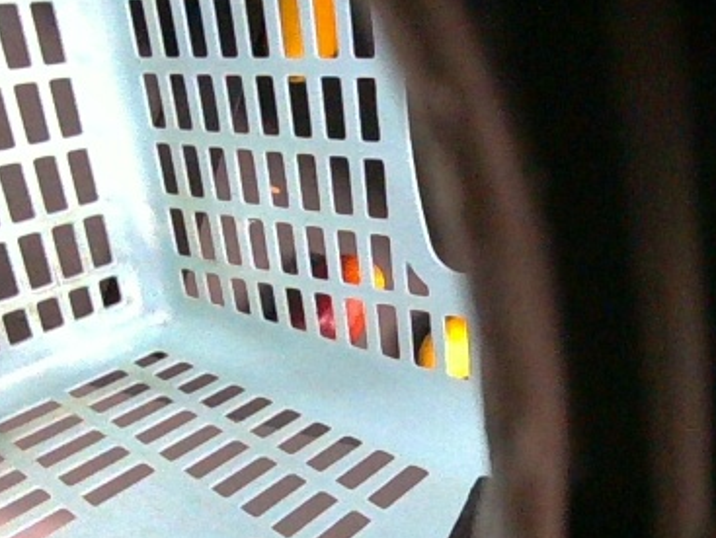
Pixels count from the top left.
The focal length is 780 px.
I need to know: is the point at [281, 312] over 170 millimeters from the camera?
Yes.
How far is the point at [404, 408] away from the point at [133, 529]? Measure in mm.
About 99 millimeters.
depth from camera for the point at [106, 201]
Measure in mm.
About 345 millimeters.
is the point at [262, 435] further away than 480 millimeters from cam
No.
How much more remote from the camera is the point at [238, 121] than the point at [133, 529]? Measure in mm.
About 55 millimeters.
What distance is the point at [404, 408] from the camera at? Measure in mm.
About 284 millimeters.
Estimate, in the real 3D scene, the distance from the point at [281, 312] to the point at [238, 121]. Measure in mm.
About 79 millimeters.
